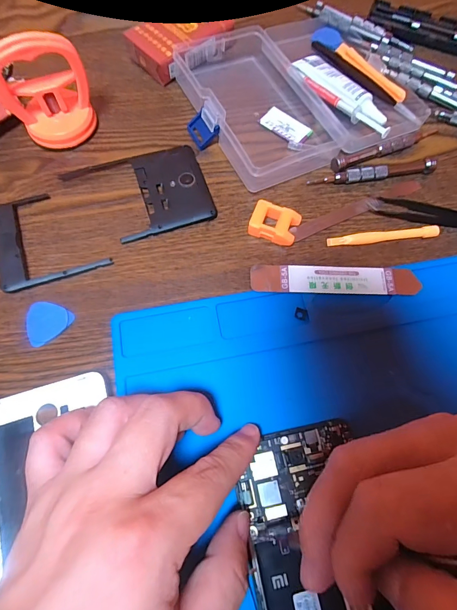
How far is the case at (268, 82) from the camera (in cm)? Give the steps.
Edges: (230, 165), (417, 96)
Real size ≈ 17.0 cm
Size in pixels = sqrt((417 - 230)^2 + (165 - 96)^2) = 199 px
Focal length ≈ 340 px
Distance from the camera = focal length * real size / size in pixels = 340 * 17.0 / 199 = 29.0 cm
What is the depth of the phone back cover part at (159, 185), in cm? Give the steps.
Edges: (64, 180), (191, 147)
Real size ≈ 10.0 cm
Size in pixels = sqrt((191 - 64)^2 + (180 - 147)^2) = 131 px
Distance from the camera = focal length * real size / size in pixels = 340 * 10.0 / 131 = 26.0 cm
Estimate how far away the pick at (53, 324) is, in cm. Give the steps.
Edges: (25, 319), (74, 319)
Real size ≈ 3.2 cm
Size in pixels = 74 - 25 = 49 px
Distance from the camera = focal length * real size / size in pixels = 340 * 3.2 / 49 = 22.2 cm
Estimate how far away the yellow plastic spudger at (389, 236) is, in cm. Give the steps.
Edges: (326, 242), (440, 231)
Real size ≈ 8.5 cm
Size in pixels = sqrt((440 - 326)^2 + (242 - 231)^2) = 115 px
Distance from the camera = focal length * real size / size in pixels = 340 * 8.5 / 115 = 25.1 cm
